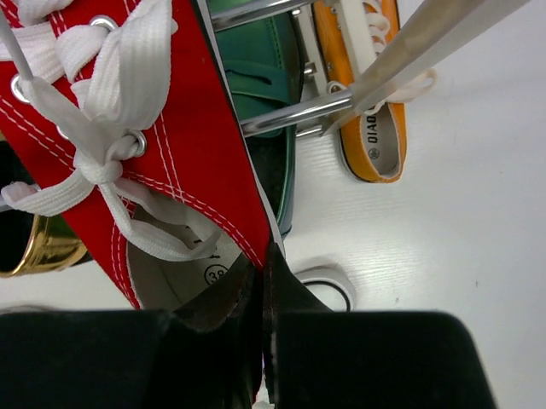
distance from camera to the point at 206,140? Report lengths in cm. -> 12
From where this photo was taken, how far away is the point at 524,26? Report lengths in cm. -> 35
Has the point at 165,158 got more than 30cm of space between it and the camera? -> no
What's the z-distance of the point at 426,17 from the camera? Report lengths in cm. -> 10
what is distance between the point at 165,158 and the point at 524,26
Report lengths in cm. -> 41
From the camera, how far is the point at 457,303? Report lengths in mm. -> 387
